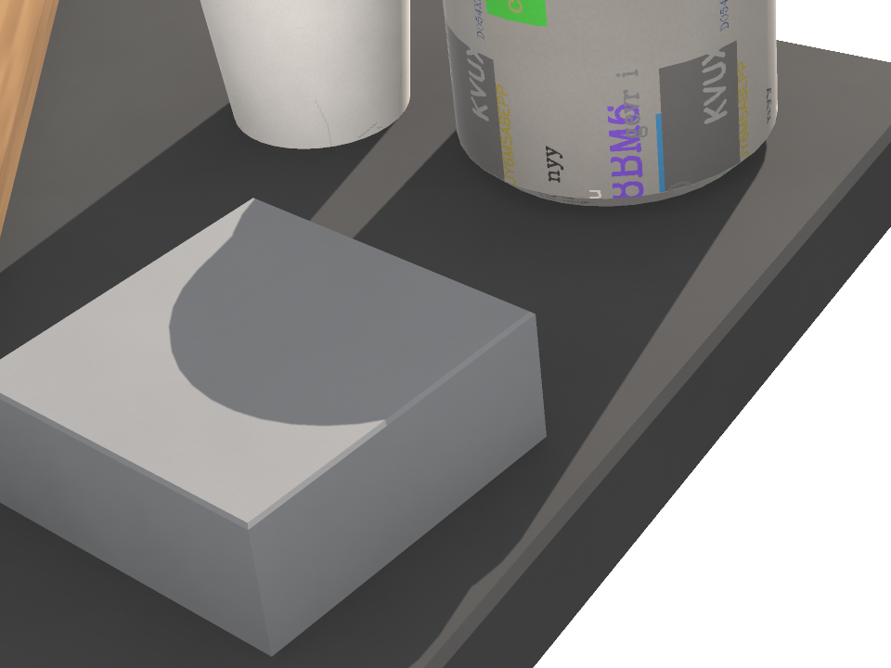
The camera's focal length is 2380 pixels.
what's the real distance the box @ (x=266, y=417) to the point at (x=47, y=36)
Roughly 25.0 cm

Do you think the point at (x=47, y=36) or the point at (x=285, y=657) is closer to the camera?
The point at (x=285, y=657)

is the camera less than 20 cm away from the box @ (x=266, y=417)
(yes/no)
No

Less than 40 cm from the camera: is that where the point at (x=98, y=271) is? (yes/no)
No

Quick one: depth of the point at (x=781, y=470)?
Roughly 186.6 cm

